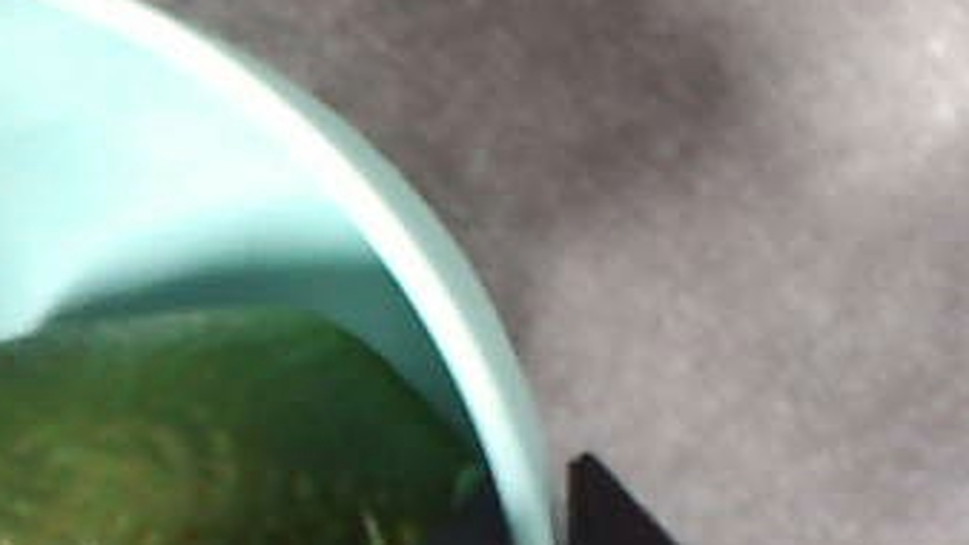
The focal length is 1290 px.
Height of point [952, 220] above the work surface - 0.000 m
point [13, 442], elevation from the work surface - 0.045 m
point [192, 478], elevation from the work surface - 0.043 m
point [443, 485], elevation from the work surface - 0.027 m
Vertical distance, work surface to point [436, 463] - 0.025 m
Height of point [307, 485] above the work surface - 0.038 m
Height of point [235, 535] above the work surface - 0.044 m
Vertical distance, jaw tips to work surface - 0.032 m
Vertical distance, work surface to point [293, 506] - 0.040 m
